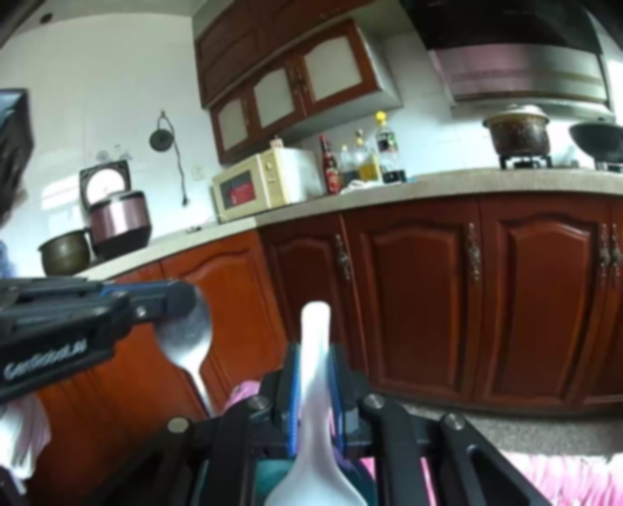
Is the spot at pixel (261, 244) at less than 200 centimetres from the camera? Yep
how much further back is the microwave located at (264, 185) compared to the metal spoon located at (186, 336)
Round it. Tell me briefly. It's 106 centimetres farther away.
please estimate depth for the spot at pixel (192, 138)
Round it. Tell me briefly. It's 137 centimetres away.
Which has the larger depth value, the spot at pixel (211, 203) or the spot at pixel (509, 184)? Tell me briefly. The spot at pixel (211, 203), I'd say.
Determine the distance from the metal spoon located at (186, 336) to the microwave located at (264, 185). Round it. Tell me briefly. My estimate is 113 centimetres.
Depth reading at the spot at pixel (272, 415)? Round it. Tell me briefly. The spot at pixel (272, 415) sits about 7 centimetres away.
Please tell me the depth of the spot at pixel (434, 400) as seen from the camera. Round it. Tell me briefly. 74 centimetres or so.
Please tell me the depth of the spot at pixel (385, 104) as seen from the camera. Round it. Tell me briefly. Depth: 102 centimetres.
